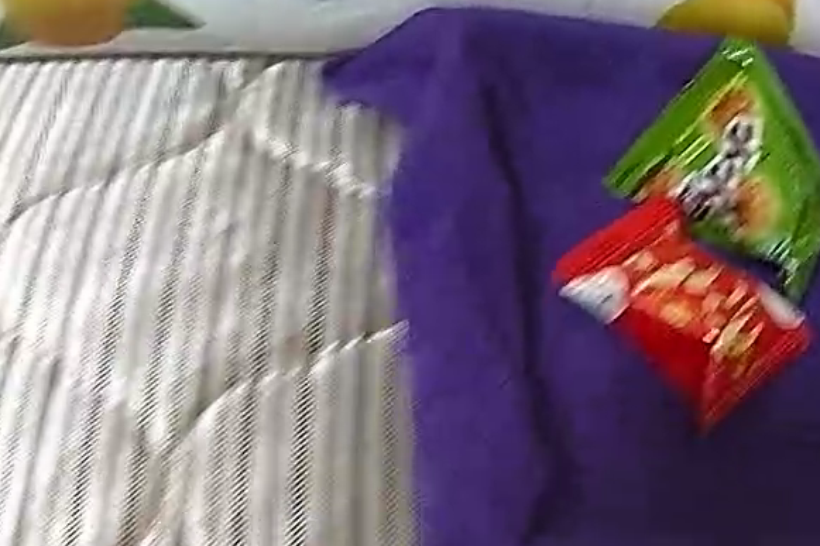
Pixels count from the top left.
Suppose the green packet @ x=731, y=168 gets nudged to the left in the picture; would it end up more centred?
Yes.
If y increases upward from the bottom of the image, is the y of the green packet @ x=731, y=168 minus the y of the red packet @ x=682, y=309 positive or negative?
Positive.
